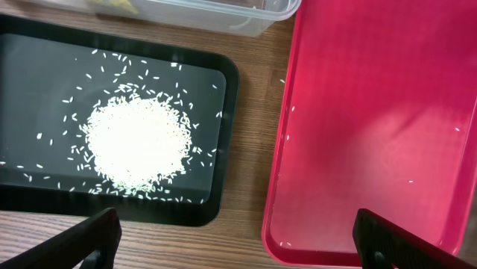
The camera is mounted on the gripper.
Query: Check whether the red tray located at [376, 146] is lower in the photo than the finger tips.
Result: No.
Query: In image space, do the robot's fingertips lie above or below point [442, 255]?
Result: The robot's fingertips appear above point [442, 255] in the picture.
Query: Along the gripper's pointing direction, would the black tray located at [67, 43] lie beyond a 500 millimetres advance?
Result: No
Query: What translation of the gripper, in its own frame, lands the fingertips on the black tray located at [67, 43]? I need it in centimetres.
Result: Move the gripper 18.5 centimetres to the left, 4.7 centimetres up and 20.5 centimetres forward.
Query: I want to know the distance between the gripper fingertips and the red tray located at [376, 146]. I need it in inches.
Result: That's about 11.7 inches.
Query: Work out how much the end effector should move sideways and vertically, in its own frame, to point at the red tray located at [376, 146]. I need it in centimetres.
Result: The alignment correction needed for the red tray located at [376, 146] in the gripper's frame is 18.7 centimetres to the right and 8.4 centimetres down.
